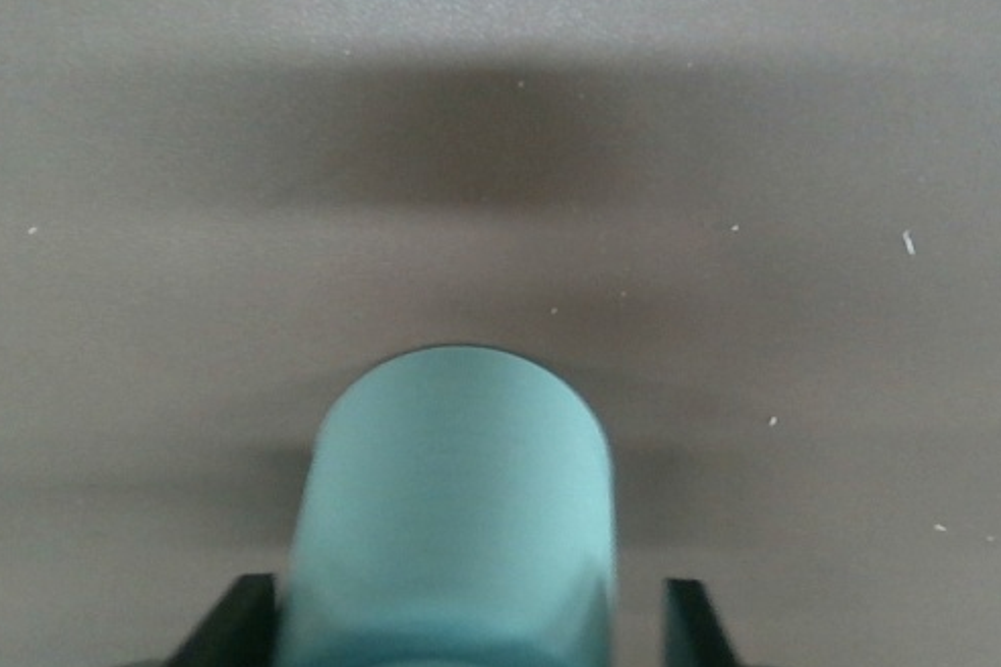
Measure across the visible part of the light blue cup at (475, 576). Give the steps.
Real span ≈ 5.9 cm
Endpoints: (289, 576), (613, 576)
Apparent span = 613 − 289 = 324 px
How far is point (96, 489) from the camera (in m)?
0.197
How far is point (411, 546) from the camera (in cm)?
12.6
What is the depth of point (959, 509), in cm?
20.3
